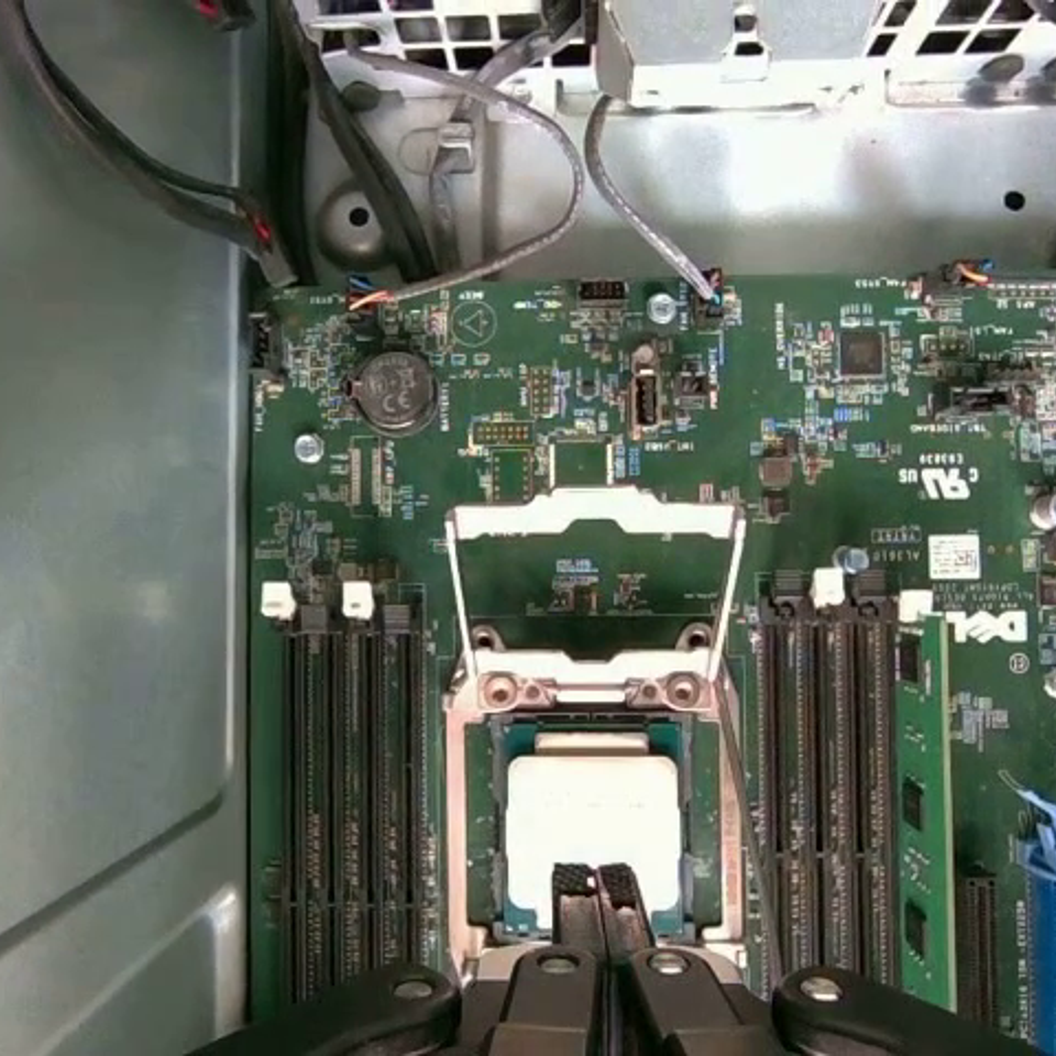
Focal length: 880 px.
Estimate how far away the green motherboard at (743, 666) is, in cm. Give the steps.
Physical size ~ 18.0 cm
Edges: (743, 278), (743, 969)
Apparent size = 969 - 278 = 691 px
Depth = focal length * physical size / apparent size = 880 * 18.0 / 691 = 22.9 cm
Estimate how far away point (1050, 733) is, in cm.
22.2
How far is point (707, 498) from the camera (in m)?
0.228
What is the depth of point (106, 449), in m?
0.167
